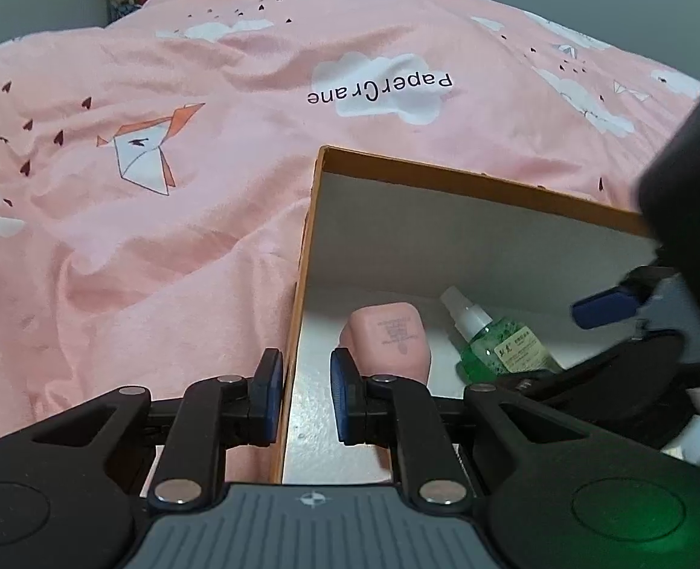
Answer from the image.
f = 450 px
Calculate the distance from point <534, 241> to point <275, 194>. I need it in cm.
19.2 centimeters.

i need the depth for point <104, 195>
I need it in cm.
32.1 centimeters.

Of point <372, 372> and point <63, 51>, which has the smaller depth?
Point <372, 372>.

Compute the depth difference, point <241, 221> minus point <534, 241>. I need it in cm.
4.7 centimeters.

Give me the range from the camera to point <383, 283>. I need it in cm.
30.8 centimeters.

